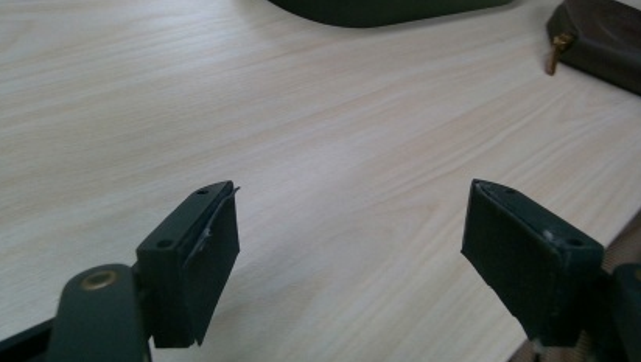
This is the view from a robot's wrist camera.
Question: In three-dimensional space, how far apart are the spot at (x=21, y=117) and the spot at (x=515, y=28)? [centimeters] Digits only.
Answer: 34.3

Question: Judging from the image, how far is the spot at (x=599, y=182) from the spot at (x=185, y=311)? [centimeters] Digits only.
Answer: 25.0

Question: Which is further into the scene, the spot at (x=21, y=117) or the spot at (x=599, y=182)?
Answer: spot at (x=599, y=182)

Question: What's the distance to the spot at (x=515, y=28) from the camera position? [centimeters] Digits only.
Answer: 28.5

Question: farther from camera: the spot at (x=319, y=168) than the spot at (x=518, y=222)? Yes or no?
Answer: Yes.

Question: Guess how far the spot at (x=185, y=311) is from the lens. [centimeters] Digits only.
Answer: 6.7

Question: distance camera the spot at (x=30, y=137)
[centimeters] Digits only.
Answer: 13.8

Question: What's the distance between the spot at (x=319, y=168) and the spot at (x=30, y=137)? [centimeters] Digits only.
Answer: 12.5

